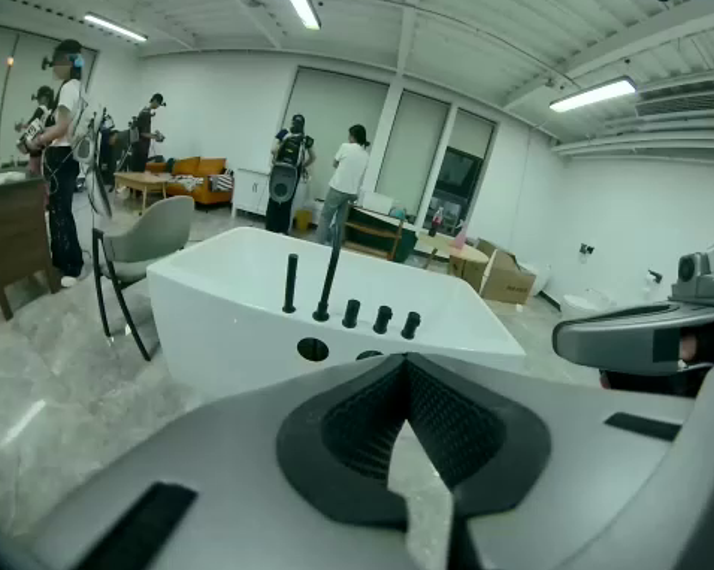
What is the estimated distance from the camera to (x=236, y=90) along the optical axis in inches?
108.79

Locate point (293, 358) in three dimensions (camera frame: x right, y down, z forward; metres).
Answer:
(-0.231, 0.267, 0.817)

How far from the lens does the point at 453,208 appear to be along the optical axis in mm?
3406

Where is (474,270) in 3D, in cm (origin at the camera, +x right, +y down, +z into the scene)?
(156.6, -16.0, 276.4)

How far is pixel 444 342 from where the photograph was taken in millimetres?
748

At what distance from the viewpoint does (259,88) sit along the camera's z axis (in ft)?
9.04

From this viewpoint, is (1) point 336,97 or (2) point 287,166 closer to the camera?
(2) point 287,166

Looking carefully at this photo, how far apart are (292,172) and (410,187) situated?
186.2 cm

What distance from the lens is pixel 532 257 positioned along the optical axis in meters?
3.31

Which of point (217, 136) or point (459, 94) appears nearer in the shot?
point (459, 94)

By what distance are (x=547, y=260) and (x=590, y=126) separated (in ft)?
7.53

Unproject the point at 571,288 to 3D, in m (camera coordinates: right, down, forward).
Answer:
(3.117, 0.177, 2.451)

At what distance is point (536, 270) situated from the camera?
2670 mm

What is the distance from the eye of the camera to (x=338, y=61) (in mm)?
2526

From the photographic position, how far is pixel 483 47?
1376 mm

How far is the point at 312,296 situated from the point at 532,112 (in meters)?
4.00

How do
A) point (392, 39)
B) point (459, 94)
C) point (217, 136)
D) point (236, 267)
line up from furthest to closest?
1. point (217, 136)
2. point (459, 94)
3. point (392, 39)
4. point (236, 267)

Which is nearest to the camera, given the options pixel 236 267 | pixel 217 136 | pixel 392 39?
pixel 236 267

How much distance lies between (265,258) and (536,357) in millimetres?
2399

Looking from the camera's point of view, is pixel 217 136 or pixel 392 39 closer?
pixel 392 39

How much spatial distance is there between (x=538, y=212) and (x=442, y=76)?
280.0 centimetres

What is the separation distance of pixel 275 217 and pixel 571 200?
14.924ft

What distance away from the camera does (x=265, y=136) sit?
10.130ft
